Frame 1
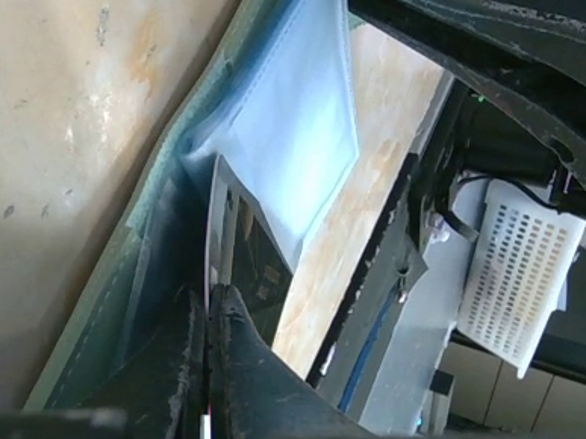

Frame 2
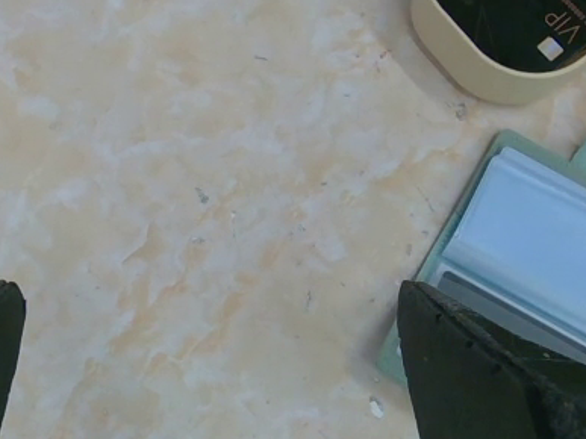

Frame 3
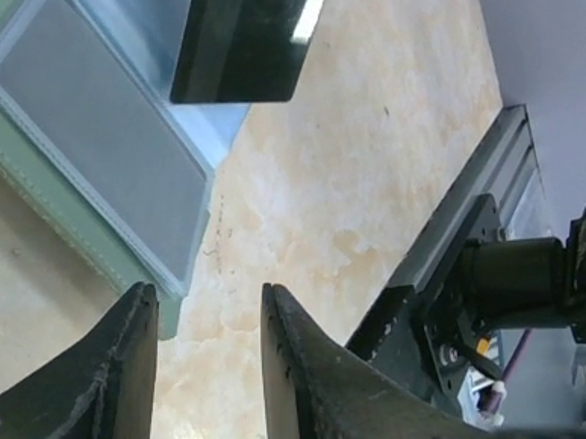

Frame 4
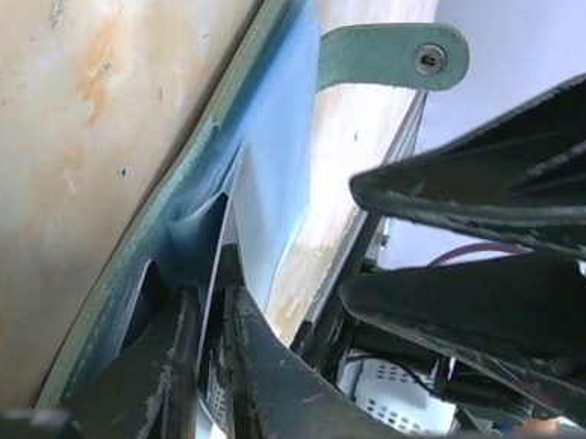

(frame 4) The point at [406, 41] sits 0.203 m from the camera.
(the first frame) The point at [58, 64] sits 0.099 m from the camera.
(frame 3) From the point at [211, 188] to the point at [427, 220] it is 0.253 m.
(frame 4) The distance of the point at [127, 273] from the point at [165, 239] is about 0.013 m.
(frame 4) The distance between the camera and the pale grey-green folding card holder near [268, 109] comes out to 0.154 m.
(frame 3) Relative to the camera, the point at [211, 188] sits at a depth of 0.243 m.
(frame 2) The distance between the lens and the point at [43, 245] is 0.350 m.
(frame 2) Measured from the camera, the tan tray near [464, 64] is 0.365 m away.
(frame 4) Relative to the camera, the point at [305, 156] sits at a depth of 0.202 m.
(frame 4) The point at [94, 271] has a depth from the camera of 0.113 m.
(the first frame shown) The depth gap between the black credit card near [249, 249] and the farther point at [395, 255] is 0.251 m.
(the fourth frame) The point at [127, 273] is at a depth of 0.119 m.
